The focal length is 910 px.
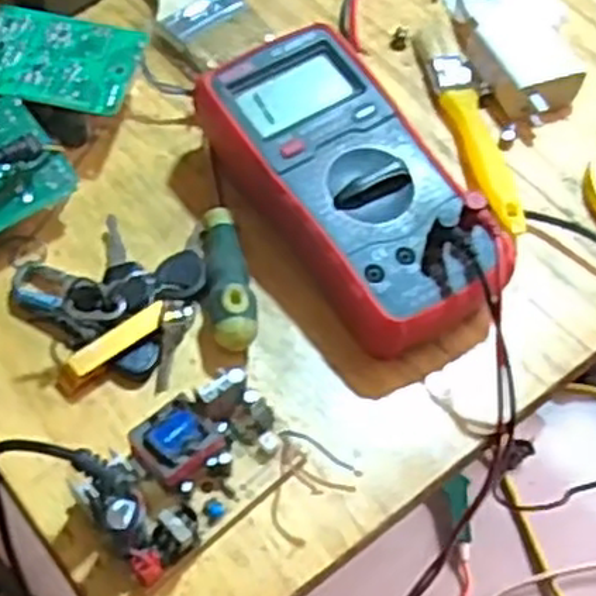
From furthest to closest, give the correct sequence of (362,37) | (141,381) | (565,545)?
1. (565,545)
2. (362,37)
3. (141,381)

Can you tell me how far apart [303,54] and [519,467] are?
2.176ft

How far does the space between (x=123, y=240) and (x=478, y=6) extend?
0.283 metres

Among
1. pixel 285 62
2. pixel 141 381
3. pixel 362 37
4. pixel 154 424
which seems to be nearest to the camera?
pixel 154 424

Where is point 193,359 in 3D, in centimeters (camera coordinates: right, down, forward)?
(-5.2, 3.1, 45.3)

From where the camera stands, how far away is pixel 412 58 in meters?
0.579

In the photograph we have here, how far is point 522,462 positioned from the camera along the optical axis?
1.027 m

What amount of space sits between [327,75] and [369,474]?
0.213 meters

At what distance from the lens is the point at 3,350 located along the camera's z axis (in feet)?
1.465

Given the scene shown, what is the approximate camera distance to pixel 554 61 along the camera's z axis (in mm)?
556

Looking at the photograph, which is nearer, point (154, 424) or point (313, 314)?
point (154, 424)

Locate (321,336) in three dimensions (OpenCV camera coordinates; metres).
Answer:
(0.012, 0.019, 0.466)

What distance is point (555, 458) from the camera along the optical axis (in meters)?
1.028

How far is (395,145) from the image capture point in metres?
0.475

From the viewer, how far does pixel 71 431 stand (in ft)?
1.394

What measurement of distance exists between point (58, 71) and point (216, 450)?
0.239 m

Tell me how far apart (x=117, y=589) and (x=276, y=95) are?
10.27 inches

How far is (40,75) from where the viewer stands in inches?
19.81

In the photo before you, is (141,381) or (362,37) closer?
(141,381)

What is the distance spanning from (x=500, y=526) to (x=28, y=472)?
678mm

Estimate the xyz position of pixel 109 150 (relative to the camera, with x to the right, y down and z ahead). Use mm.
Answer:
(-109, -85, 522)

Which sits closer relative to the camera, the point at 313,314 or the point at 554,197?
the point at 313,314

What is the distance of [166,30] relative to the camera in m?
0.560
